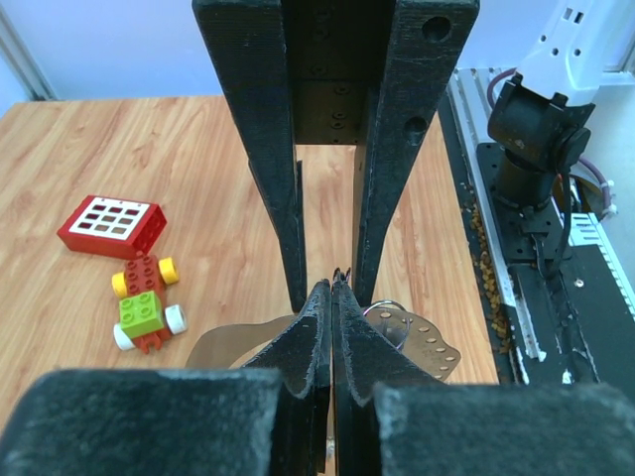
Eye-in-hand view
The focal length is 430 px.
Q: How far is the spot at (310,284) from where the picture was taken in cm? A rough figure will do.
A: 46 cm
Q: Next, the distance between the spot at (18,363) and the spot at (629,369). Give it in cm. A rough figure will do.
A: 57 cm
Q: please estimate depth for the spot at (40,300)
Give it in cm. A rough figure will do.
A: 47 cm
